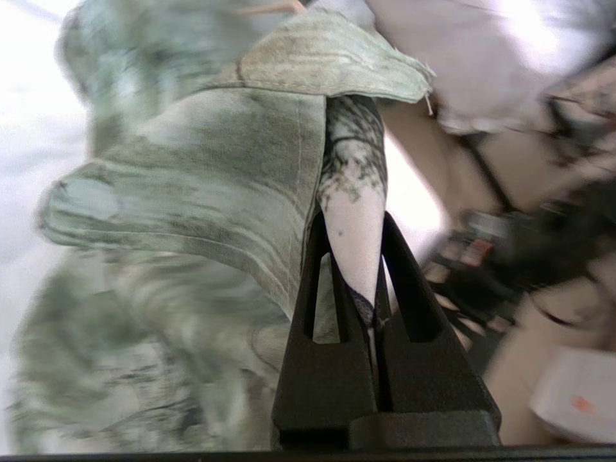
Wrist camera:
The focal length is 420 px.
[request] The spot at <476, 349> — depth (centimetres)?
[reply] I'd estimate 54.2 cm.
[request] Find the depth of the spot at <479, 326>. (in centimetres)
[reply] Around 56.1 cm.
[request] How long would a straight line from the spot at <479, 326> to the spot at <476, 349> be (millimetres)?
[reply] Approximately 34 mm.
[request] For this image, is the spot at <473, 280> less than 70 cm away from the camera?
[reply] yep
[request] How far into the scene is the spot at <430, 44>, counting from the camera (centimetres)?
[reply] It's 102.0 cm away.
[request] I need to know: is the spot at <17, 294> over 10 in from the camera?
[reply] yep
